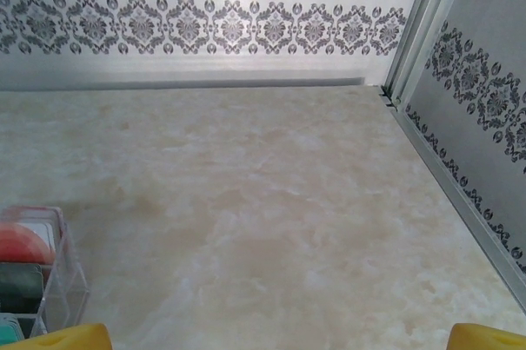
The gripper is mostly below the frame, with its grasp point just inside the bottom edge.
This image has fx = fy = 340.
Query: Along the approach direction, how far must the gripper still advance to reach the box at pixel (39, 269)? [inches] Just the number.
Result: 4.7
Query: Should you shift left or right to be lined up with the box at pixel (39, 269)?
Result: left
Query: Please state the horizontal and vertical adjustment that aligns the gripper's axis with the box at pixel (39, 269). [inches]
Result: left: 6.3 and down: 2.4
